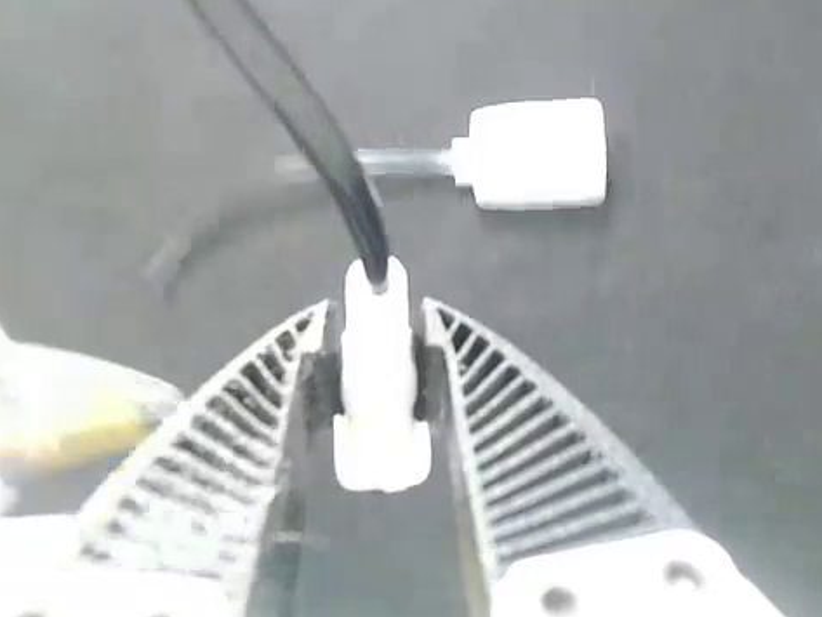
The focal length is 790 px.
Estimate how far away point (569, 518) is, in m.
0.087
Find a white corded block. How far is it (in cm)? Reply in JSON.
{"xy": [534, 155], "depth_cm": 29.1}
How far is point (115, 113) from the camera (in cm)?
36.7
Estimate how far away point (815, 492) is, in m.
0.230
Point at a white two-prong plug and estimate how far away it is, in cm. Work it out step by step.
Location: (377, 398)
Opposite edges: (383, 291), (383, 490)
Apparent size = 490 - 291 = 199 px
True size ≈ 3.2 cm
Depth = focal length × true size / apparent size = 790 × 3.2 / 199 = 12.7 cm
